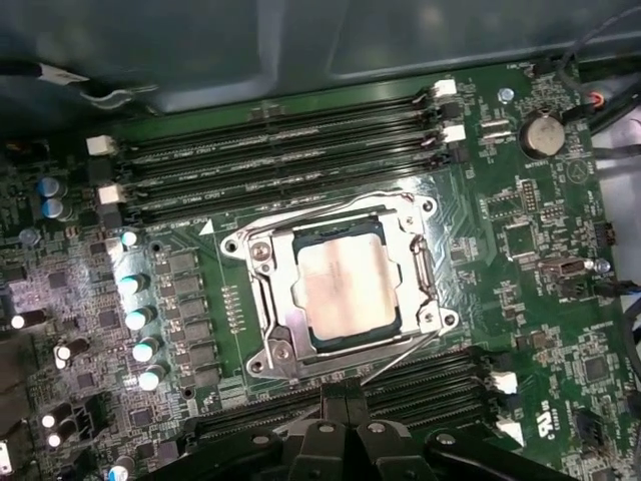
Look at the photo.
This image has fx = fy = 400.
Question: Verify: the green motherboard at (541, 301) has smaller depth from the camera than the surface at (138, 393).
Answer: No.

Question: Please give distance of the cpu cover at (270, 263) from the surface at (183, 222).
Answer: ~42 mm.

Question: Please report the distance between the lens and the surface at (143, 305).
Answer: ~174 mm.

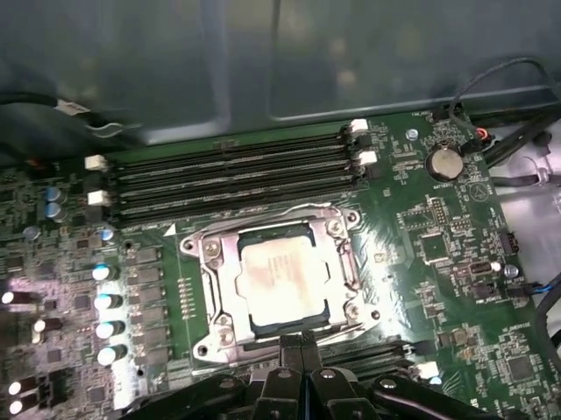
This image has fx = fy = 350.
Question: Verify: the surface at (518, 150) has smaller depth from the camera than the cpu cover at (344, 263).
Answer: No.

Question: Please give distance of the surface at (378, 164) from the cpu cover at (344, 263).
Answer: ~67 mm.

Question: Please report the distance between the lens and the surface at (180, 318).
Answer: ~182 mm.

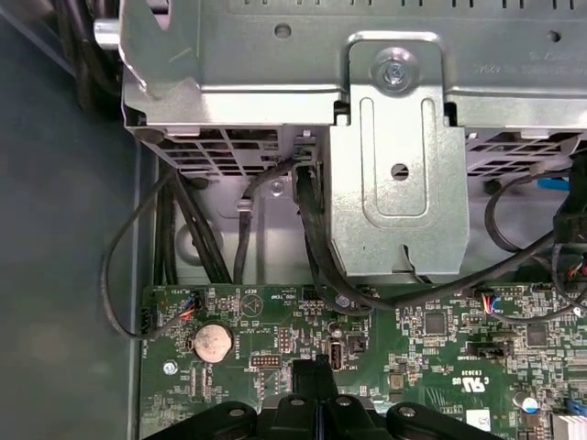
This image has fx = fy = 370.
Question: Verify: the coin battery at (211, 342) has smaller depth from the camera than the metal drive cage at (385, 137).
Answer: No.

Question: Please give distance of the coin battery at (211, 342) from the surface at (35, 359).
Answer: ~88 mm.

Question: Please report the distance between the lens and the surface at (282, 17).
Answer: ~131 mm.

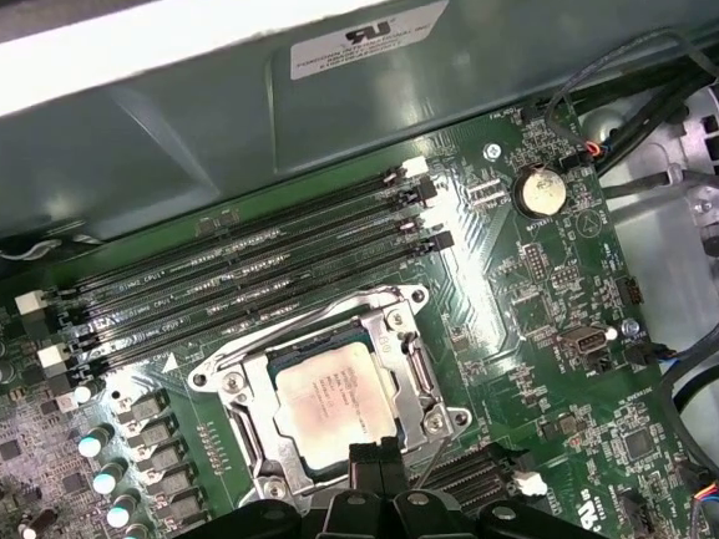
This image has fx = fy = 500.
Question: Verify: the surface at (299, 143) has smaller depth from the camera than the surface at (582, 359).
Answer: Yes.

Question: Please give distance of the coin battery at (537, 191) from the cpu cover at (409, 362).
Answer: ~90 mm.

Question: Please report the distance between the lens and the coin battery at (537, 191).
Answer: ~211 mm.

